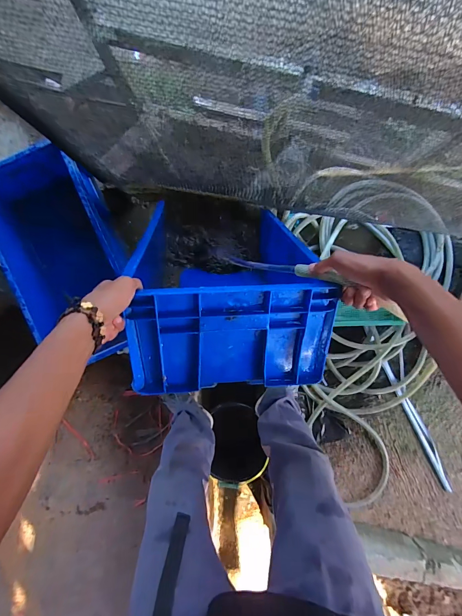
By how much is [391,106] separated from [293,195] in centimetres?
40.7

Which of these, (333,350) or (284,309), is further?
(333,350)

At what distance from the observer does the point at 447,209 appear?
124.0 centimetres

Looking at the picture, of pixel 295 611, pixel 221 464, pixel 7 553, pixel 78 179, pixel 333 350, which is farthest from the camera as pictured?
pixel 7 553

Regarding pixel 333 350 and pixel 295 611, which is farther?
pixel 333 350

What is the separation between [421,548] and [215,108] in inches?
68.47

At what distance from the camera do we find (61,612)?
1.365 m

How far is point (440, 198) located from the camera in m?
1.254

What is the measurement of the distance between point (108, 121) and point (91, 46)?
0.199 metres

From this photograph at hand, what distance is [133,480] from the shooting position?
1.344 meters

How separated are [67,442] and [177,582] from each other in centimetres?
110.8

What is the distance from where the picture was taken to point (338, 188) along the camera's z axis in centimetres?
121.5

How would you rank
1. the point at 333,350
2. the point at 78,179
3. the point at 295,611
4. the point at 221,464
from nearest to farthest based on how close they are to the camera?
the point at 295,611 < the point at 78,179 < the point at 221,464 < the point at 333,350

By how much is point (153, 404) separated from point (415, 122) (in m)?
1.432

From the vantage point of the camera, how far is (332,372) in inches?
49.50

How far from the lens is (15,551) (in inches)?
53.04

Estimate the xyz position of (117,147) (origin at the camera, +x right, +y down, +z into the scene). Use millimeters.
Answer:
(-407, -577, 1111)

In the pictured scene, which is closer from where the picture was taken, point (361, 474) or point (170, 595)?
point (170, 595)

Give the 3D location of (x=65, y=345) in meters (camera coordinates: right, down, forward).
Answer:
(-0.163, 0.037, 0.306)

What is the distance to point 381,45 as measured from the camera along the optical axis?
80.9cm

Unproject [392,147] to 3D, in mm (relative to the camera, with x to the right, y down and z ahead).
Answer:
(572, -568, 1093)

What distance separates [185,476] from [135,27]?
115.8cm

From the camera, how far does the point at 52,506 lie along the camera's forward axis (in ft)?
4.455
